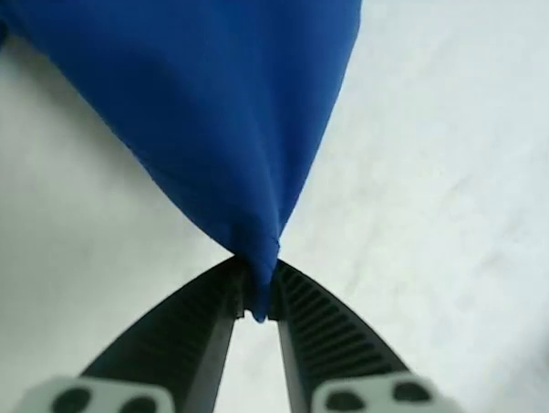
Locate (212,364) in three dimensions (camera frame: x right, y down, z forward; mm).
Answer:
(-14, 37, 96)

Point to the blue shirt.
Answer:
(207, 109)

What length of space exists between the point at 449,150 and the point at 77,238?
5.47 inches

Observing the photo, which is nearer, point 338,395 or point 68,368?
point 338,395

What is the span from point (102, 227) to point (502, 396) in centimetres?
17.5

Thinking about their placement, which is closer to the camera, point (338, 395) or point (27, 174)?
point (338, 395)

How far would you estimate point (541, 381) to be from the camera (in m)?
0.172

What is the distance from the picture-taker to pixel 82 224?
14.7cm

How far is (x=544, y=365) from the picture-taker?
6.73 inches

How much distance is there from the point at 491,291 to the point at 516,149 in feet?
0.184

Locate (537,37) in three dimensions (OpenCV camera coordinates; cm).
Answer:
(9.5, -6.1, 14.7)

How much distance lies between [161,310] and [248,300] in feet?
0.111

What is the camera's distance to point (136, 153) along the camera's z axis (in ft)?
0.465

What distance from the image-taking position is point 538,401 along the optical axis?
0.174 m

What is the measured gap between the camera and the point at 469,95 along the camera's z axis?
0.149m

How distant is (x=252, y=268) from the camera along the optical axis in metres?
0.131

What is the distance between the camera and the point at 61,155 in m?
0.142
